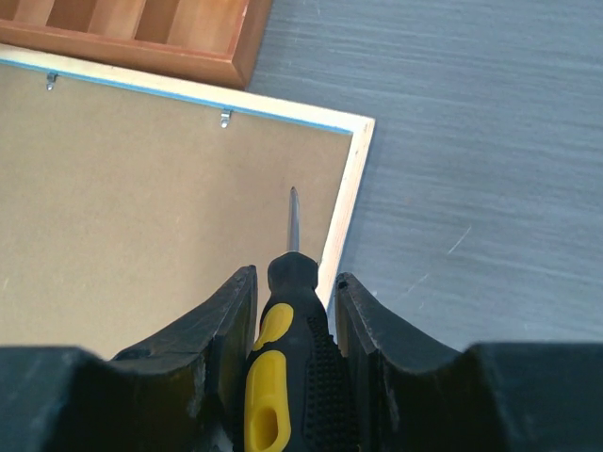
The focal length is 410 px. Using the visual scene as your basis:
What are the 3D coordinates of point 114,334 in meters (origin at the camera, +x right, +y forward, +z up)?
(-0.157, 0.340, -0.091)

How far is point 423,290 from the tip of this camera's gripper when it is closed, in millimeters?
204

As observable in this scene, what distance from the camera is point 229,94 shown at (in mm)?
355

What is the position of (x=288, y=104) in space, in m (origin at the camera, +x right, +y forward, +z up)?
(-0.011, 0.348, 0.103)

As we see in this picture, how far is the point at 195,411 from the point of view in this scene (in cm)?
6.8

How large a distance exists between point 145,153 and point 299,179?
140mm

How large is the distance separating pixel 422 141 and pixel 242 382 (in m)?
0.282

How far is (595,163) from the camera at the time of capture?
0.323m

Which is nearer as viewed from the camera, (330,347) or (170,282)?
(330,347)

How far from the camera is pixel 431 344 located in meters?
0.082

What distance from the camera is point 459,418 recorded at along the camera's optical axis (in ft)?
0.138

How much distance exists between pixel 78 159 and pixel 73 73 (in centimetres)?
8.2

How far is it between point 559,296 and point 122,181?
14.71 inches

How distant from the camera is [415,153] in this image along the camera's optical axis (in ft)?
1.123

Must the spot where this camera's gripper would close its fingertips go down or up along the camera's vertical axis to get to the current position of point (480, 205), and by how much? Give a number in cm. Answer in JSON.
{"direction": "up", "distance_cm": 3.6}

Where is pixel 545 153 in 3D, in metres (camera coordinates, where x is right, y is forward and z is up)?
(0.199, 0.329, 0.060)

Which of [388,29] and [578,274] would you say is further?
[388,29]

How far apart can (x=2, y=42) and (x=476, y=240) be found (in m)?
0.468

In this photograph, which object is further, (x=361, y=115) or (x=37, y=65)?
(x=37, y=65)

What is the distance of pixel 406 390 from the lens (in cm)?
5.0

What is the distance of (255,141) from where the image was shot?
351mm

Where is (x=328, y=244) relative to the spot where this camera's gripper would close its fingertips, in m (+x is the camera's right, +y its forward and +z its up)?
(0.023, 0.176, 0.005)

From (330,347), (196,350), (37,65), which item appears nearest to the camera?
(196,350)

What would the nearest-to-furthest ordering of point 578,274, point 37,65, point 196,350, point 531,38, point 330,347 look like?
point 196,350
point 330,347
point 578,274
point 531,38
point 37,65

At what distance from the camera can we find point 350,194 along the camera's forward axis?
32.9 centimetres

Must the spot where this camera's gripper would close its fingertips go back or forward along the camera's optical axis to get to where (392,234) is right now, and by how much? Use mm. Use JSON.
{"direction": "forward", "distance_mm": 185}

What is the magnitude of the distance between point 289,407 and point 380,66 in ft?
1.077
